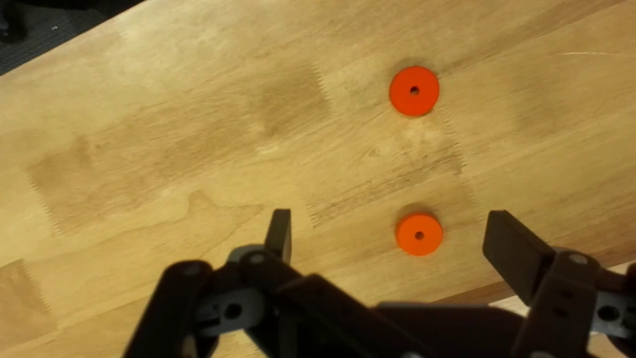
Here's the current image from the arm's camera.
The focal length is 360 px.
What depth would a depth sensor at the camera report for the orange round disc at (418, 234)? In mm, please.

Roughly 296 millimetres

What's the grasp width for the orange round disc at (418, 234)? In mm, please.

Roughly 36 millimetres

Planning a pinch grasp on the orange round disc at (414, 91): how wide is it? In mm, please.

Roughly 36 millimetres

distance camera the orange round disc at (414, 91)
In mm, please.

Roughly 280 millimetres

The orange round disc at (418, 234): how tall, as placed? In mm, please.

Roughly 15 millimetres

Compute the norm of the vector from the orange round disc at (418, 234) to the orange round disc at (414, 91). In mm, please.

Roughly 114 millimetres

